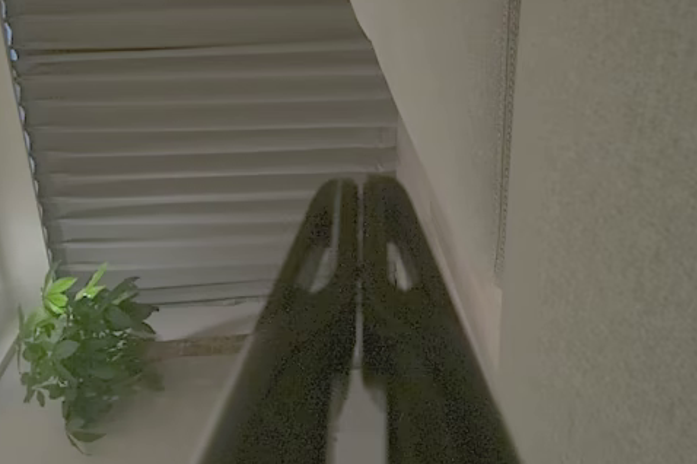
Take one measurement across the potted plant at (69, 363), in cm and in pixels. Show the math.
True size ≈ 71.2 cm
Edge pixels: (26, 400), (143, 303)
Size in the image = √((143 − 26)² + (400 − 303)²) = 152 px
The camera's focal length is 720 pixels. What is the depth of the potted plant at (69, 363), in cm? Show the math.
Distance from the camera = focal length × true size ÷ size in the image = 720 × 71.2 ÷ 152 = 337.3 cm
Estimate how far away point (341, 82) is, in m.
3.981
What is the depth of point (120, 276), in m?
4.226
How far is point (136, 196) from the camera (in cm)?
419.1
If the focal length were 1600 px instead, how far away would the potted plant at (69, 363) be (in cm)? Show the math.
Distance from the camera = focal length × true size ÷ size in the image = 1600 × 71.2 ÷ 152 = 749.5 cm
